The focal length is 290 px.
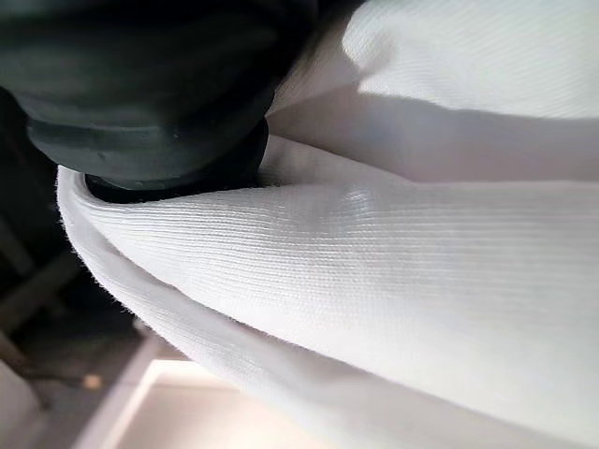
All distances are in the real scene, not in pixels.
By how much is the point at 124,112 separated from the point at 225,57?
0.03m

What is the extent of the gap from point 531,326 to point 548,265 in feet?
0.04

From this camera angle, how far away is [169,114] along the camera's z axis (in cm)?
6.1

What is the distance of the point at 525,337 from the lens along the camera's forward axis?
60 millimetres

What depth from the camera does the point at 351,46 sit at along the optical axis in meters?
0.06

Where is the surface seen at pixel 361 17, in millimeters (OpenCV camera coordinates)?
(15, -44, 59)

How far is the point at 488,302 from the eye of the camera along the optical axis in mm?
60

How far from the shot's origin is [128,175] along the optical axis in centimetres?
6.7

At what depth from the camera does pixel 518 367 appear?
2.45 inches

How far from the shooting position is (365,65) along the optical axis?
0.07 metres

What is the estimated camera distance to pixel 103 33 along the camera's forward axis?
4.1 centimetres

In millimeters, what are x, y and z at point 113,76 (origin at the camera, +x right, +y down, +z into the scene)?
(-31, -29, 53)

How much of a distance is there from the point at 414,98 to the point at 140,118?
0.06 metres

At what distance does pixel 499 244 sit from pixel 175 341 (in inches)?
3.04

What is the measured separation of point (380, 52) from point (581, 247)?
52mm

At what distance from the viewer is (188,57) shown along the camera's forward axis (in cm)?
5.4

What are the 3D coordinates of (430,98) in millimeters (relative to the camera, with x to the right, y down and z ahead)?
(34, -33, 70)

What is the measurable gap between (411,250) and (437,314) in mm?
14

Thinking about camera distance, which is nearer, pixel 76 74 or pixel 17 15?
pixel 17 15

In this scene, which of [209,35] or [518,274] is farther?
[518,274]

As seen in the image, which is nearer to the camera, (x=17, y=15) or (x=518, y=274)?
(x=17, y=15)
